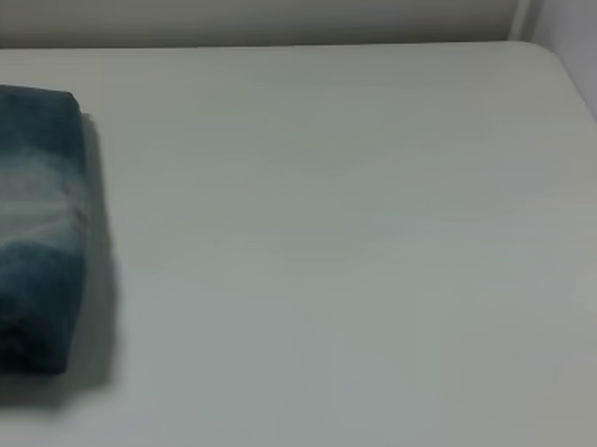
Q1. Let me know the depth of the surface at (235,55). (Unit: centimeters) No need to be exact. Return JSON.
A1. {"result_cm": 68}

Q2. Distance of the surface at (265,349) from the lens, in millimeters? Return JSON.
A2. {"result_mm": 479}

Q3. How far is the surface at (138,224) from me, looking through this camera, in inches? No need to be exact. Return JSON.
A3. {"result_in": 21}

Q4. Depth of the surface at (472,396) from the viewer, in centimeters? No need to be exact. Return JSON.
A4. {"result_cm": 47}

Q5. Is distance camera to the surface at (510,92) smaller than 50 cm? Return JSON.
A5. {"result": false}

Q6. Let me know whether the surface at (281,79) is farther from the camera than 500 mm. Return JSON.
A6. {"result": true}

